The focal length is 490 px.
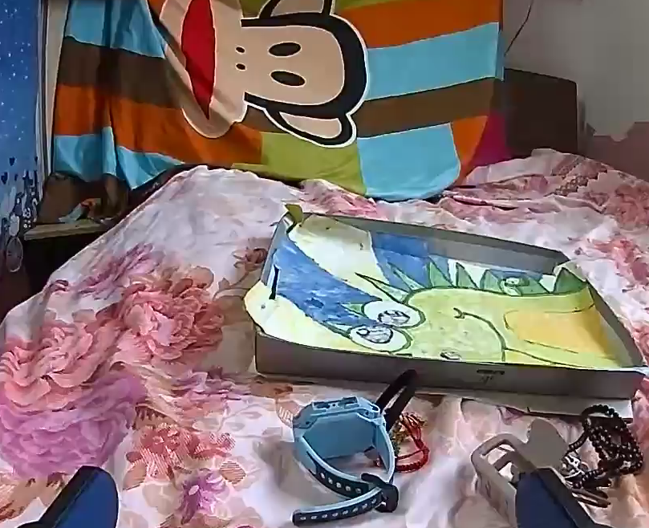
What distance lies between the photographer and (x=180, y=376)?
37.1 cm

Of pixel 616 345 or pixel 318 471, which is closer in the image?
pixel 318 471

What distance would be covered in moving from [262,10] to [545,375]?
1612mm

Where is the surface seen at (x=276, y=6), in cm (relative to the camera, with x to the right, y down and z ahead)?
(-16.3, -92.0, 157.6)

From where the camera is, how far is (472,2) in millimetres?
1569

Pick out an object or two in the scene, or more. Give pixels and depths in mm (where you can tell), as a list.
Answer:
- red bead bracelet (410, 445)
- striped monkey blanket (285, 48): 1580 mm
- shallow grey tray (446, 381): 367 mm
- dark bead string (610, 445)
- light blue watch (346, 445): 293 mm

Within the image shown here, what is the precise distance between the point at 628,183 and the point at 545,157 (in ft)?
1.041

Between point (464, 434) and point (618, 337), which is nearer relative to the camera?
point (464, 434)

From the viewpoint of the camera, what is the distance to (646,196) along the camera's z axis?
49.39 inches

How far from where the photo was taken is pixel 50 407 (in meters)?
0.318

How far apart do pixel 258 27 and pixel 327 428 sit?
1603 millimetres

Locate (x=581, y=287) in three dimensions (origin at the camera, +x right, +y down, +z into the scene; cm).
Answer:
(29.6, 1.9, 51.7)

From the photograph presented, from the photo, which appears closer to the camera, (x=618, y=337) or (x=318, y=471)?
(x=318, y=471)

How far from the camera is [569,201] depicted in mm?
1315

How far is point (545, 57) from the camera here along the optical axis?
1.859 meters

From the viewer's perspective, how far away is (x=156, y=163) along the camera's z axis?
132.4 centimetres

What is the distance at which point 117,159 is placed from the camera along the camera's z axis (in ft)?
4.264

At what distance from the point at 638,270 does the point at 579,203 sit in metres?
0.614
